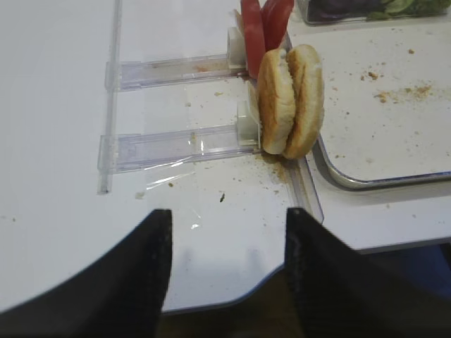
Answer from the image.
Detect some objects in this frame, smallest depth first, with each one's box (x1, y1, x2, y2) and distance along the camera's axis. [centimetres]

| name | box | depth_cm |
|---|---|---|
| red tomato | [241, 0, 266, 79] | 31.9 |
| red tomato | [262, 0, 294, 51] | 32.7 |
| clear plastic dispenser rack | [98, 27, 323, 221] | 32.8 |
| metal tray | [292, 18, 451, 189] | 34.9 |

